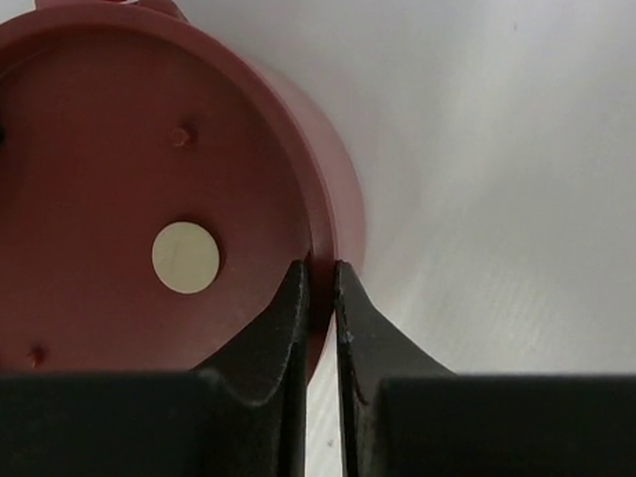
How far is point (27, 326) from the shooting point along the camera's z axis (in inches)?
6.87

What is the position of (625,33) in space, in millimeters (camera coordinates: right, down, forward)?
(106, -71, 180)

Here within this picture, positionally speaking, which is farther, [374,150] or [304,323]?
[374,150]

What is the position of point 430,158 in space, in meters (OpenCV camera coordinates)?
(0.042, -0.030, 0.199)

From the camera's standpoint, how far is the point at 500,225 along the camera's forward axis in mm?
198

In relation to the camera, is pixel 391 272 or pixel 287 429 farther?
pixel 391 272

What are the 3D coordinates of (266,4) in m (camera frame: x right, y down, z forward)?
(-0.020, -0.090, 0.203)

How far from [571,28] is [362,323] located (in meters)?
0.145

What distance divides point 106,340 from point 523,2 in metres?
0.180

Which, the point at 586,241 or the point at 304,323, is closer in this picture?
the point at 304,323

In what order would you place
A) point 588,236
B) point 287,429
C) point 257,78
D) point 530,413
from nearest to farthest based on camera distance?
point 530,413 → point 287,429 → point 257,78 → point 588,236

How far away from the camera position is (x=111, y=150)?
0.523 ft

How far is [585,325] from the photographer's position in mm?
197

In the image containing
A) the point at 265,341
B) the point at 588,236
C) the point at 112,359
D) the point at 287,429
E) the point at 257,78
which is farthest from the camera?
the point at 588,236

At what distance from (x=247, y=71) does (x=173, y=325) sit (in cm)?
7.7

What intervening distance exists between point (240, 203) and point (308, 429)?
11.4 centimetres

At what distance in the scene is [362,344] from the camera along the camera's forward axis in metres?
0.092

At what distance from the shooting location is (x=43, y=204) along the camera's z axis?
16.6 centimetres

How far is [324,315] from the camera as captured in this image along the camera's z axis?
0.477 feet

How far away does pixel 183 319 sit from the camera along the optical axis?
0.536 feet

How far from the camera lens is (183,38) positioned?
14.2 cm

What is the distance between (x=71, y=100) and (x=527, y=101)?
151 mm

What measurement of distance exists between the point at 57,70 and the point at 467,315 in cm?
16.2
